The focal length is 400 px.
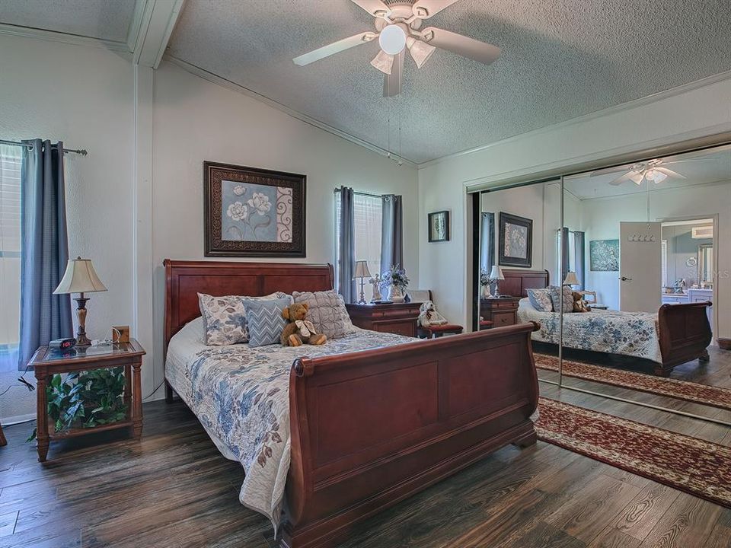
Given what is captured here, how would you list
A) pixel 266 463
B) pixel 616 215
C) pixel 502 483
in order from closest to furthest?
pixel 266 463 → pixel 502 483 → pixel 616 215

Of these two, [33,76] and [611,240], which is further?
[611,240]

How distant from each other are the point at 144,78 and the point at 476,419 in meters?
3.99

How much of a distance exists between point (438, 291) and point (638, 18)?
11.7ft

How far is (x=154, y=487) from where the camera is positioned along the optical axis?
226 cm

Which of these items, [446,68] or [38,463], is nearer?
[38,463]

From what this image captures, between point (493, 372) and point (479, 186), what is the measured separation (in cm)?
303

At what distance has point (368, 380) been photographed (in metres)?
1.91

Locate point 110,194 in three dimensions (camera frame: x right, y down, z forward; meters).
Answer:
(-2.28, -0.71, 3.54)

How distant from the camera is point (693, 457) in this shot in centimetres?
259

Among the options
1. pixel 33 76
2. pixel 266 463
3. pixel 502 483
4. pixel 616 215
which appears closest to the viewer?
pixel 266 463

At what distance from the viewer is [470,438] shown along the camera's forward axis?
96.0 inches

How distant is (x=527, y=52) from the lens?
308 cm

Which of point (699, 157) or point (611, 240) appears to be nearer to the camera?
point (699, 157)

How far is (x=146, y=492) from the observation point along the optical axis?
2213mm

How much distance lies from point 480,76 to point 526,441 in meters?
2.99

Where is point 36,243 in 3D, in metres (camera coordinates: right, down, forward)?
(-2.57, -0.24, 3.10)

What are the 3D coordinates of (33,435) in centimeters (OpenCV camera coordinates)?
(-233, 114, 278)

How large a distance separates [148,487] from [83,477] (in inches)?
18.4

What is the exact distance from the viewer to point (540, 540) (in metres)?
1.81

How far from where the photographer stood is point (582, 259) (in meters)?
4.12

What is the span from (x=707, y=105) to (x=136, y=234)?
492cm

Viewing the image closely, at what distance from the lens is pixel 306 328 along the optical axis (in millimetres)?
3279
